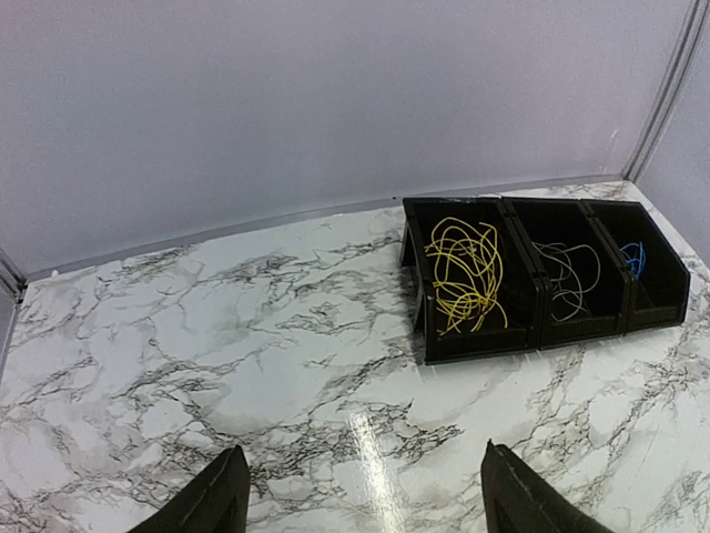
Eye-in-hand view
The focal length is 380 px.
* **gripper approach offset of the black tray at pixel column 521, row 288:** 26 cm
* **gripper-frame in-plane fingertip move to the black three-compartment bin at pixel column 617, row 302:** 28 cm right, then 9 cm down
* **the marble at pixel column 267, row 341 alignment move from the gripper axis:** 10 cm left, then 14 cm down
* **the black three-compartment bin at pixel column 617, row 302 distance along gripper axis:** 25 cm
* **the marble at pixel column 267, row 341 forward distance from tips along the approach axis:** 26 cm
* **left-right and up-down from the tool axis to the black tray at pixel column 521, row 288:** 16 cm right, then 8 cm down
